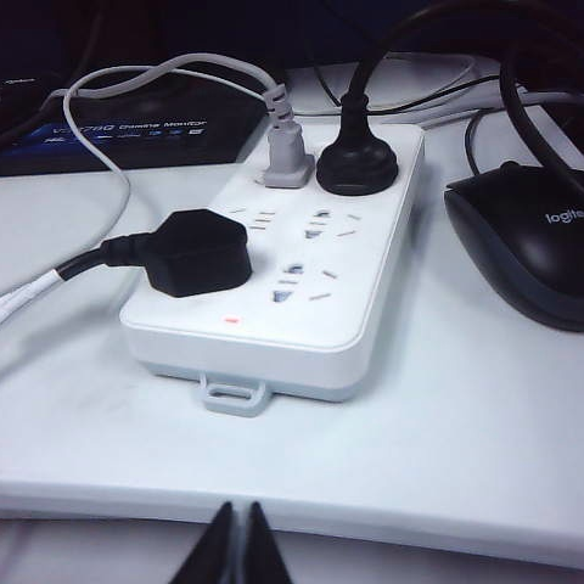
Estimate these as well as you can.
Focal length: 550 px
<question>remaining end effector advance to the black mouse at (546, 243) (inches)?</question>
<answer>Still 5.1 inches.</answer>
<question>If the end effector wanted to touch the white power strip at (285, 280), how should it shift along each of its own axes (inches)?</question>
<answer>Go 0.2 inches right, 1.0 inches down and 4.6 inches forward.</answer>
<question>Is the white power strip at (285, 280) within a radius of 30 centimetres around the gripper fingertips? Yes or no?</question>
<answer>Yes.</answer>
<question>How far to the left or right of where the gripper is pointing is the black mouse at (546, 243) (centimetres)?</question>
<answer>Probably 10.3 centimetres right.</answer>
